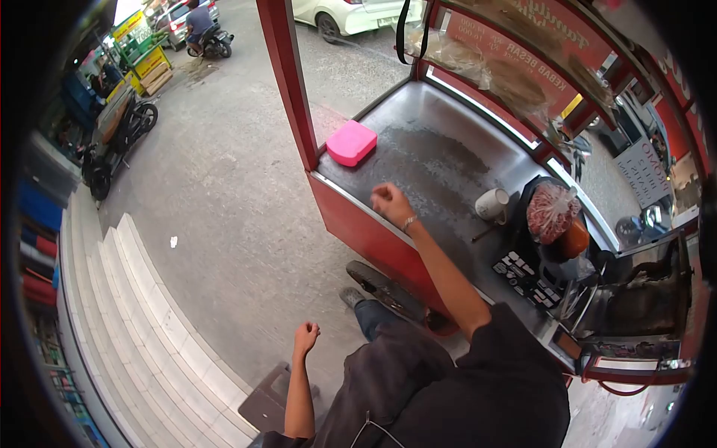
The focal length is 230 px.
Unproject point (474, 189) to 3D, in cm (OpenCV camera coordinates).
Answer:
(36.4, -14.7, 71.0)

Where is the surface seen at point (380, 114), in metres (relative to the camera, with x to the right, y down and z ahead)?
(0.051, -0.438, 0.775)

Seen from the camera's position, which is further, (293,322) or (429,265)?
(293,322)

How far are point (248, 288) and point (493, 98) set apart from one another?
1793 millimetres

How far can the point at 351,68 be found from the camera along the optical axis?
2422 millimetres

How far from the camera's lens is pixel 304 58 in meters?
2.429

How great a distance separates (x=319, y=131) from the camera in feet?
6.631

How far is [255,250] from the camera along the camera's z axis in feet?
5.170

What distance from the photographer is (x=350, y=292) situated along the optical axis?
1446mm

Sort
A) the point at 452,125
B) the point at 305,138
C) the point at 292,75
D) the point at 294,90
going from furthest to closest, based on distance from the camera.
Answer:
the point at 452,125, the point at 305,138, the point at 294,90, the point at 292,75

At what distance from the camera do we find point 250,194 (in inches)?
67.75

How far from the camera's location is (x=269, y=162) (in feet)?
5.987

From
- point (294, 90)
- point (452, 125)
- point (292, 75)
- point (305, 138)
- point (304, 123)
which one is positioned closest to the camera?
point (292, 75)

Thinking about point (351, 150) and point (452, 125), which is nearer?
point (351, 150)

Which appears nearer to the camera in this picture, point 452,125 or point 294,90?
point 294,90

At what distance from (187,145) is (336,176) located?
234.2cm

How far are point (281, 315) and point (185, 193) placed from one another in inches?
60.45

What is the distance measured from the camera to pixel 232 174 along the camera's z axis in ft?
5.701

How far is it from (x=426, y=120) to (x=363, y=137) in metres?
0.293

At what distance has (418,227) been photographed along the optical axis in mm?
487

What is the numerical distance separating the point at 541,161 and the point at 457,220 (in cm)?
58.2

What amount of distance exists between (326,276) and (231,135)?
1.746m

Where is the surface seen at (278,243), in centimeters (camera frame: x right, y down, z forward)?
(-65.0, 8.1, 160.2)
